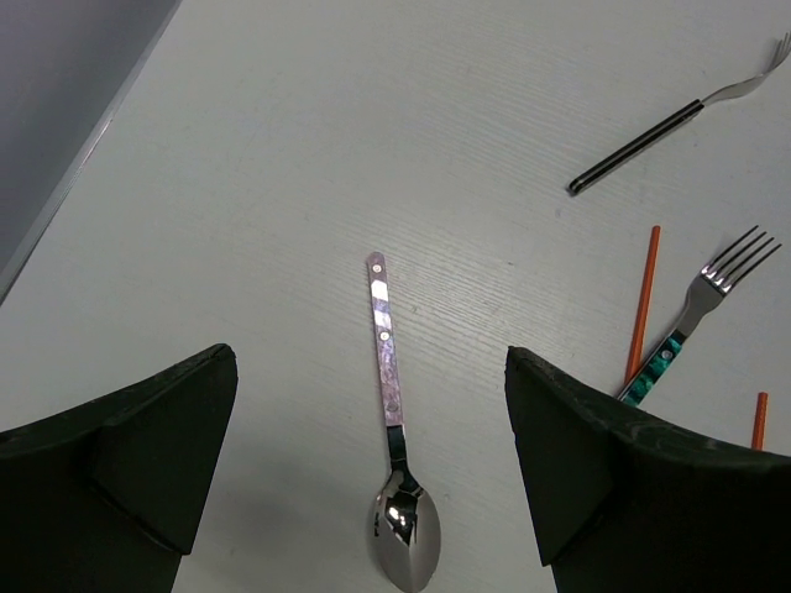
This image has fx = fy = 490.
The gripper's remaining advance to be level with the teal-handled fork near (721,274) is 14.9 cm.
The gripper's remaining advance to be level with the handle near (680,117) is 24.4 cm.
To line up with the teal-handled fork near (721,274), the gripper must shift right.
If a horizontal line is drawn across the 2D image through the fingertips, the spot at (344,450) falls below it.
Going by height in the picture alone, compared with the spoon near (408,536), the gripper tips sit higher.
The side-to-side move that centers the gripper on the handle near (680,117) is 21.7 cm to the right.
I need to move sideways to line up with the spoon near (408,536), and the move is 1.8 cm to the right.
